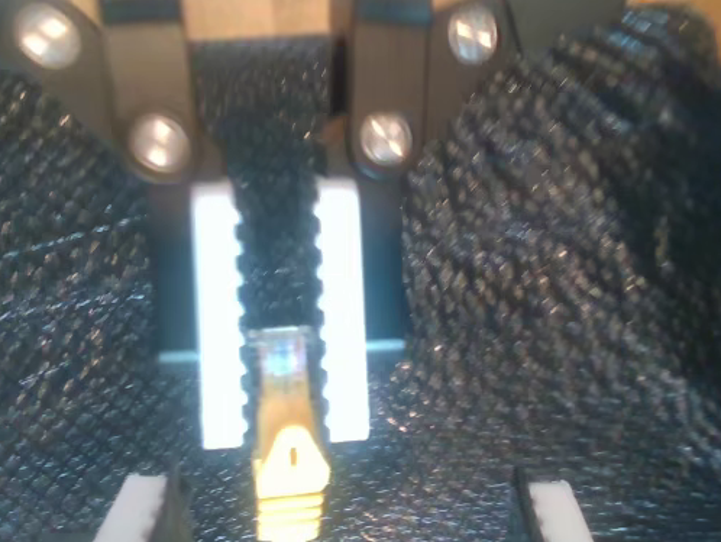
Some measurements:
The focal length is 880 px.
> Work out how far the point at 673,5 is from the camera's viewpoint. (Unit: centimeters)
51.2 centimeters
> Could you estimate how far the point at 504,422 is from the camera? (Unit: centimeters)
45.2 centimeters
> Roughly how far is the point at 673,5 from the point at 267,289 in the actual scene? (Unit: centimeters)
28.4 centimeters
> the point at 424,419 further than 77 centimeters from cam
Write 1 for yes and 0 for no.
0
